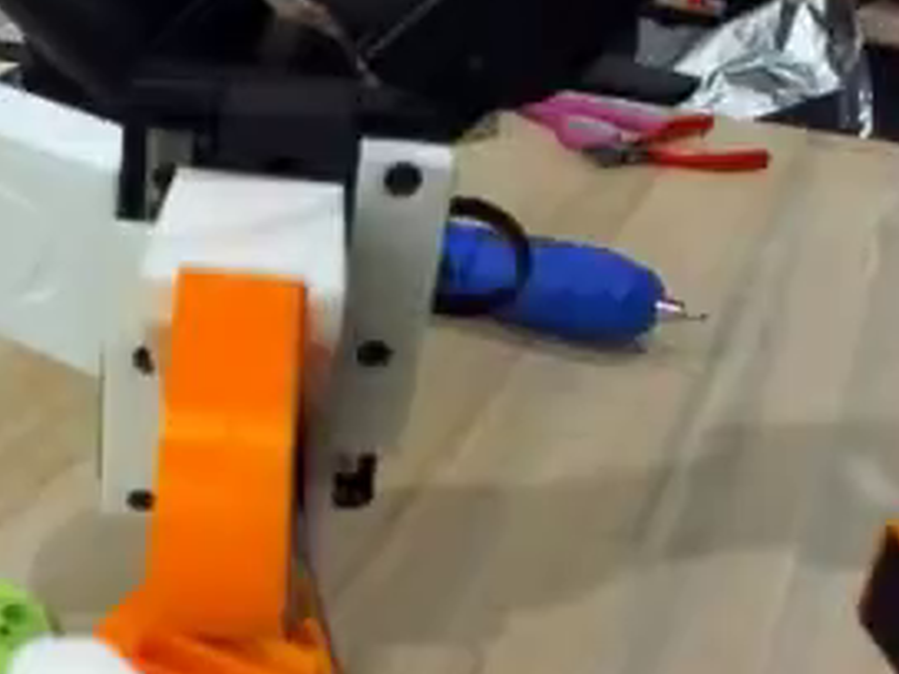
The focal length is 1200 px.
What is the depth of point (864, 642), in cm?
42.8
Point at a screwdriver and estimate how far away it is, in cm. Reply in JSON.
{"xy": [589, 299], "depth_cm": 58.3}
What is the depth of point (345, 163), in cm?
23.0
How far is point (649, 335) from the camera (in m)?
0.619
